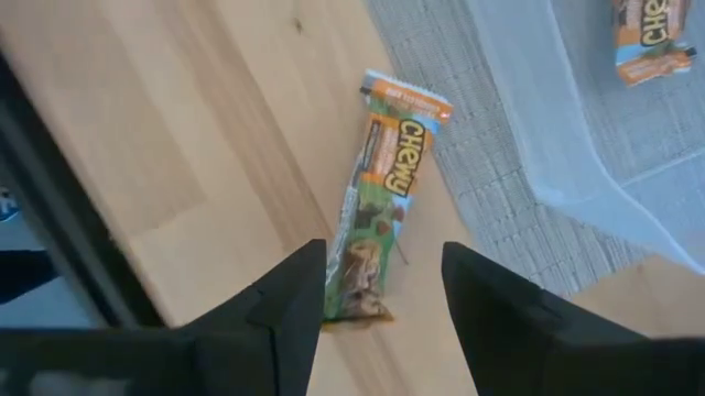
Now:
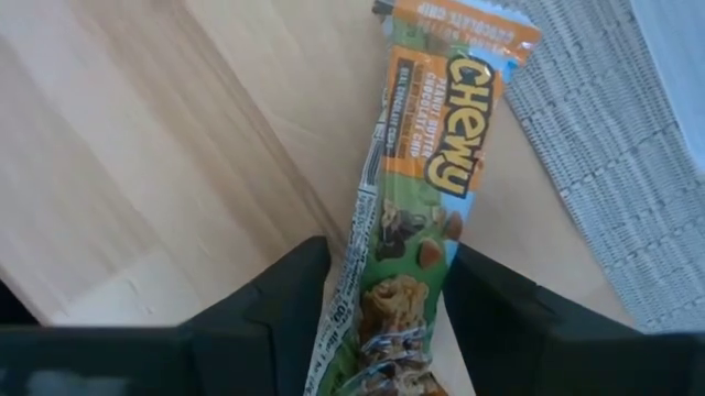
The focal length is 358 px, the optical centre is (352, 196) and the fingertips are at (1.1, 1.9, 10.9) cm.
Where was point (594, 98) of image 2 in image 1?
[478, 145]
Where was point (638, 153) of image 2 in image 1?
[502, 181]
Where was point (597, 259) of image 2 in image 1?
[475, 244]
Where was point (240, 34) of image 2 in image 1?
[280, 94]
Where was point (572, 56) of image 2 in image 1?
[467, 120]
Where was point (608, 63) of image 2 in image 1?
[487, 126]
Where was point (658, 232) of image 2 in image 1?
[511, 231]
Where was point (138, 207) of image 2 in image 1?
[197, 177]
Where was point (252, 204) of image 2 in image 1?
[271, 191]
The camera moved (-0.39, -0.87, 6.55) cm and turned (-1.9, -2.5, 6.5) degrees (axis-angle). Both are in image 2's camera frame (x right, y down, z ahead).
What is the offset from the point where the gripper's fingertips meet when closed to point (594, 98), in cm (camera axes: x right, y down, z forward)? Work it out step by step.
Same point in image 1: (478, 145)
Lens distortion: small
Corrected for the turn = (478, 145) rotated by (1.9, 2.5, -6.5) degrees = (489, 117)
Disparity in x = 489 - 594 = -105 px
Pixels from centre = 489 - 352 = 137 px
Depth = (focal length · move right - pixels from centre · move ahead) / disparity = (358 · (-0.39) - 137 · 6.55) / (-105) = (-139.62 - 897.35) / (-105) = -1036.97 / (-105) = 9.9 cm
Right of the camera = (x - centre x) · depth / focal length = (594 - 352) · 9.9 / 358 = 6.7 cm
Down from the camera = (y - centre y) · depth / focal length = (98 - 196) · 9.9 / 358 = -2.7 cm
From the fingertips = (right, down, depth) - fingertips = (6.7, -2.7, 9.9) - (1.1, 1.9, 10.9) = (5.6, -4.6, -1.0) cm
Is that point where the fingertips would close? no
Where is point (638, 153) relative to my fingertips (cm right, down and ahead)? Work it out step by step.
Same point in image 1: (502, 181)
Lens distortion: small
Corrected for the turn = (502, 181) rotated by (1.9, 2.5, -6.5) degrees = (518, 151)
Disparity in x = 518 - 638 = -120 px
Pixels from centre = 518 - 352 = 166 px
Depth = (focal length · move right - pixels from centre · move ahead) / disparity = (358 · (-0.39) - 166 · 6.55) / (-120) = (-139.62 - 1087.3) / (-120) = -1226.92 / (-120) = 10.2 cm
Right of the camera ≈ 8.3 cm
Down from the camera ≈ -1.2 cm
From the fingertips = (right, down, depth) - fingertips = (8.3, -1.2, 10.2) - (1.1, 1.9, 10.9) = (7.2, -3.1, -0.7) cm
Is that point where the fingertips would close? no
